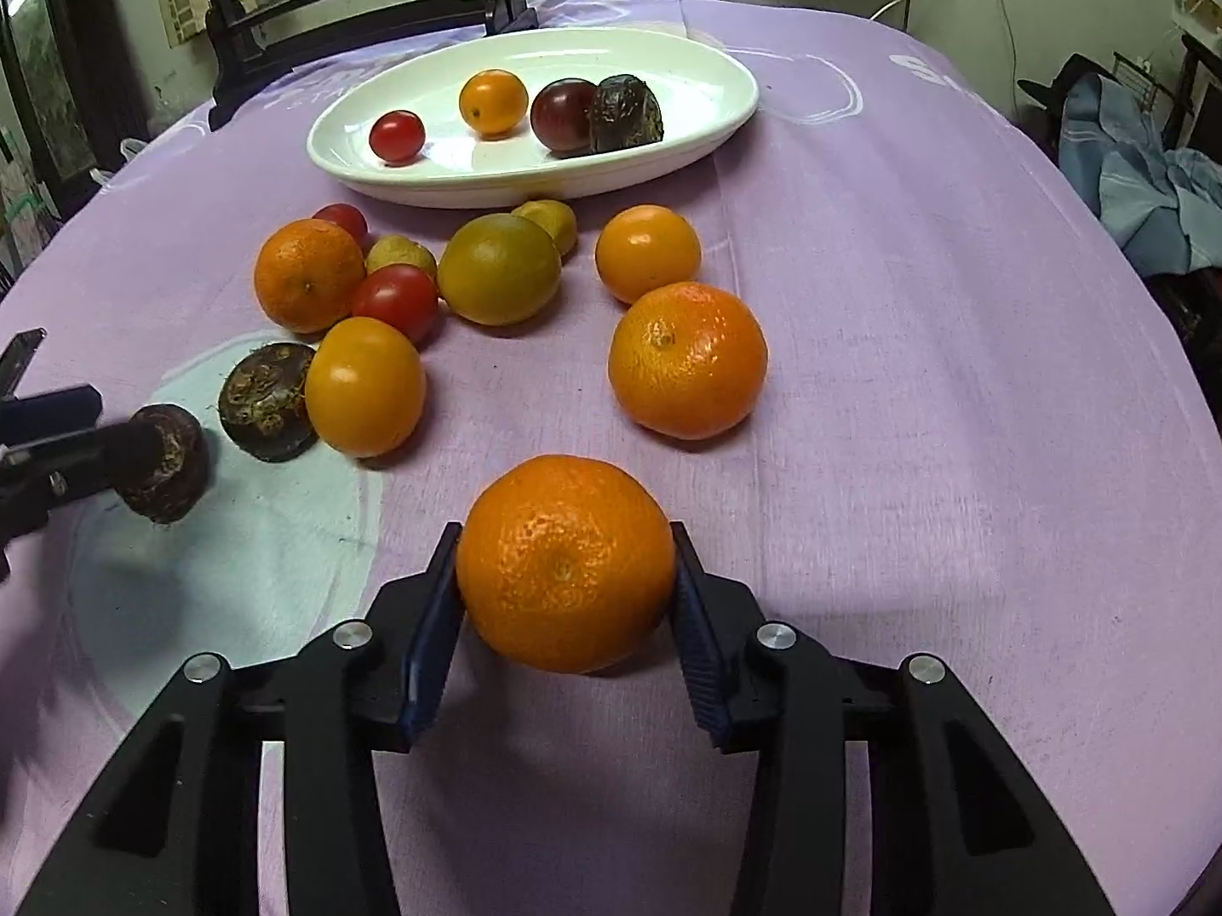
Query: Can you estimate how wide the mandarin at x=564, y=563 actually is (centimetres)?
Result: 4 centimetres
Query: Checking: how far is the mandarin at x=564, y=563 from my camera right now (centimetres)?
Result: 9 centimetres
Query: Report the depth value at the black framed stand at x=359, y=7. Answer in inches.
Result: 34 inches
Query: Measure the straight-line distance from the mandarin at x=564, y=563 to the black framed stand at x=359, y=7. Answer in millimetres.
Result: 1303 millimetres
